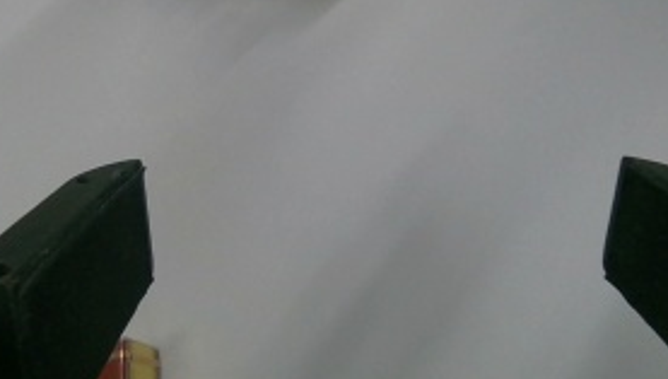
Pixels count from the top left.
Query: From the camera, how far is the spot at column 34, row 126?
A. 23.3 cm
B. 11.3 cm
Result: A.
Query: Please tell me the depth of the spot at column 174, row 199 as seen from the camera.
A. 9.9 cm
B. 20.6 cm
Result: B.
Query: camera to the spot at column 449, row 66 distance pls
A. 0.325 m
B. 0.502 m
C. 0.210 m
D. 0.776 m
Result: C.
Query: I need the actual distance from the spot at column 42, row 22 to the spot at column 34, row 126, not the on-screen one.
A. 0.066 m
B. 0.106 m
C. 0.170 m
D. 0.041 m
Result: A.
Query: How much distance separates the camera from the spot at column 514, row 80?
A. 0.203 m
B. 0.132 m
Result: A.
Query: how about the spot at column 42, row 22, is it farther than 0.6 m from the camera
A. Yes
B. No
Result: B.
